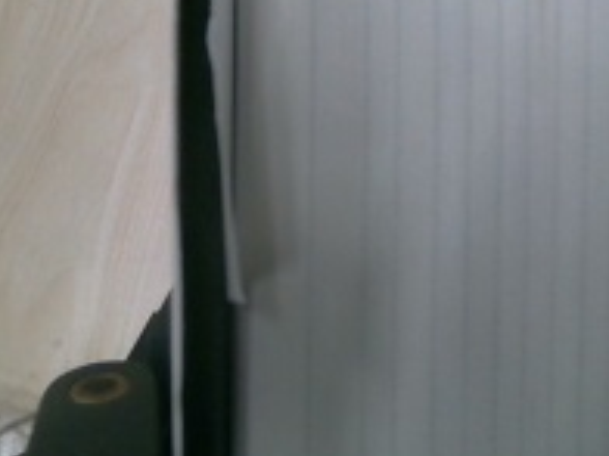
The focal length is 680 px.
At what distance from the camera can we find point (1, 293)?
258 millimetres

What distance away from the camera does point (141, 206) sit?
0.838 feet

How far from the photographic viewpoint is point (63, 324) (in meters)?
0.256

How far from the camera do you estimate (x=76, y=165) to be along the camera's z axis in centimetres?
25.7

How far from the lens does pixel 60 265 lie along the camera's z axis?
257 mm

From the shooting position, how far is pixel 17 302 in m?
0.258

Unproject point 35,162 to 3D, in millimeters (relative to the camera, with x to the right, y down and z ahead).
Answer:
(-101, -25, 259)

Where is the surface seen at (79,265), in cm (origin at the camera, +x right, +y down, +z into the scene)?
(-8.4, 1.4, 25.6)

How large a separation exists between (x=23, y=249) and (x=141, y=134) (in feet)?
0.203

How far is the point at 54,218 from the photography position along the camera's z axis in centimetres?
25.7

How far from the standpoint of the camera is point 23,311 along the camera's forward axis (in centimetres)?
25.7

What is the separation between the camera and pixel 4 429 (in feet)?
0.843

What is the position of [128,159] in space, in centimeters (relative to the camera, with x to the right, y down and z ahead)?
(-6.5, -2.6, 25.6)
